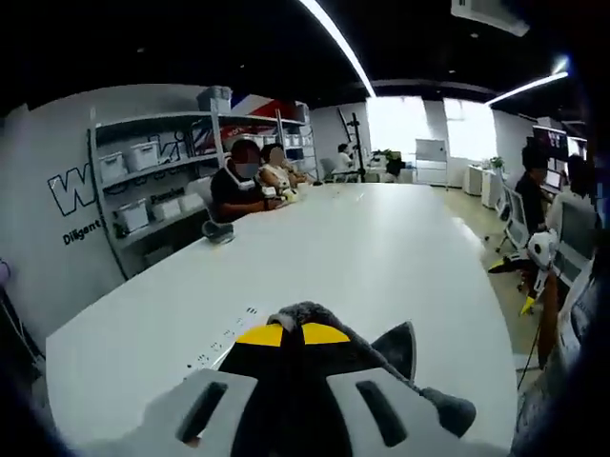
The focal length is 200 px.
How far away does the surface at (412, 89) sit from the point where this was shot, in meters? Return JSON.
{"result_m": 3.95}

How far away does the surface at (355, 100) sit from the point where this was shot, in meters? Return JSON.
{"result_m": 4.75}

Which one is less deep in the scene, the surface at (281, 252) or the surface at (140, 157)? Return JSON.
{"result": "surface at (281, 252)"}

